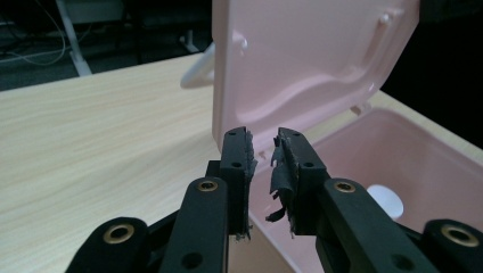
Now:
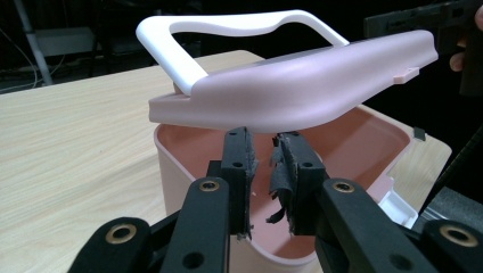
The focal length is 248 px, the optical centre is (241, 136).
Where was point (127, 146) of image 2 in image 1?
[172, 160]
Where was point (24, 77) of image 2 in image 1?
[52, 43]
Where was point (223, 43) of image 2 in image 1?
hidden
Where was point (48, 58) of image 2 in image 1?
[76, 25]
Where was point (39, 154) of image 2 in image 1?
[81, 164]
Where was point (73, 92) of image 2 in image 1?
[111, 85]
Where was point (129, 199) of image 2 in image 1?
hidden
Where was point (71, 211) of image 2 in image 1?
hidden
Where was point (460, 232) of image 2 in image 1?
on the gripper
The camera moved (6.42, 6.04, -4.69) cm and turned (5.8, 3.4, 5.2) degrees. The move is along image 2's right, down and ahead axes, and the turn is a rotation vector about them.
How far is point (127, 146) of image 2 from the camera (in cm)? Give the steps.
Match in image 1: (172, 160)
Lens distortion: small
Without the rotation = (172, 160) rotated by (-5.8, -3.4, -5.2) degrees = (158, 193)
Parallax in y = 193 - 146 = 47 px
Pixels from centre = 193 - 136 = 57 px
Depth = (focal length * move down - pixels from centre * move ahead) / parallax = (248 * 6.04 - 57 * (-4.69)) / 47 = (1497.92 - (-267.33)) / 47 = 1765.25 / 47 = 37.6 cm
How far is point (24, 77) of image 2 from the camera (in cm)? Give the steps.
Match in image 1: (52, 43)
Lens distortion: small
Without the rotation = (52, 43) rotated by (-5.8, -3.4, -5.2) degrees = (27, 85)
Parallax in y = 85 - 77 = 8 px, too small to triangulate
Depth: about 167.4 cm
